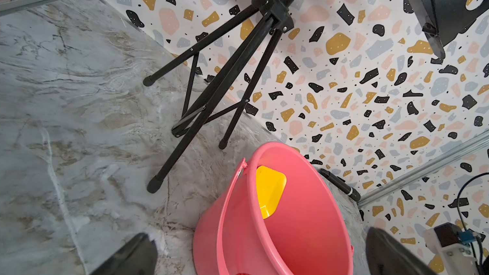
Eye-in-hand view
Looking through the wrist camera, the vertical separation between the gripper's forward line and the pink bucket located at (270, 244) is 11.8 cm down.
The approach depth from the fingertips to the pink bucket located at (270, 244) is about 8.1 cm.
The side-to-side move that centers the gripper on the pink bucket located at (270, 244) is 0.9 cm right.
